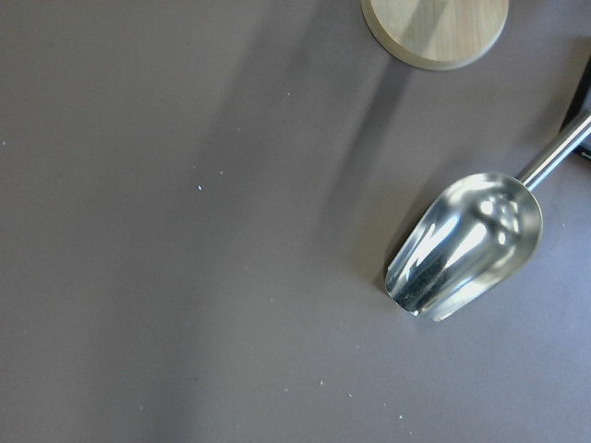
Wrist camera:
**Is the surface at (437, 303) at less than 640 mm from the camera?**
yes

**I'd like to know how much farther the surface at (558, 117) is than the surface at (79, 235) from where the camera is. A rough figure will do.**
Estimated 65 mm.

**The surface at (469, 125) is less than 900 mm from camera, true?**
yes

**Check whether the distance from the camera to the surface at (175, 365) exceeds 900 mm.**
no

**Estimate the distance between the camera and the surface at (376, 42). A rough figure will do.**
The surface at (376, 42) sits about 413 mm away.

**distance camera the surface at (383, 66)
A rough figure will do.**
About 412 mm.

